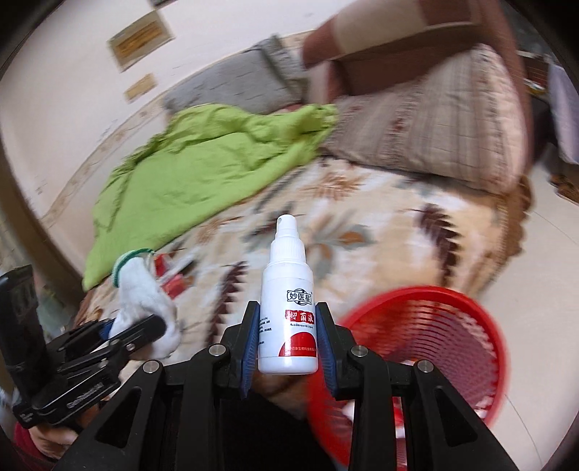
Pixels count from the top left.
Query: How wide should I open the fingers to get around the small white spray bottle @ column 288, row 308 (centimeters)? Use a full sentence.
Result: The small white spray bottle @ column 288, row 308 is approximately 2.7 cm in width.
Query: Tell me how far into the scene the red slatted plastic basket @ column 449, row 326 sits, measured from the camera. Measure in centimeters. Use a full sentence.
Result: In this image, the depth of the red slatted plastic basket @ column 449, row 326 is roughly 19.5 cm.
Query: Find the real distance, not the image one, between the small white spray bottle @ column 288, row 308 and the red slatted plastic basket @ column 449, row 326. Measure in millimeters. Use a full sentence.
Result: From the small white spray bottle @ column 288, row 308 to the red slatted plastic basket @ column 449, row 326 it is 218 mm.
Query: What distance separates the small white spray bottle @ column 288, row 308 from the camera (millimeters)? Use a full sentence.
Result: Relative to the camera, the small white spray bottle @ column 288, row 308 sits at a depth of 104 mm.
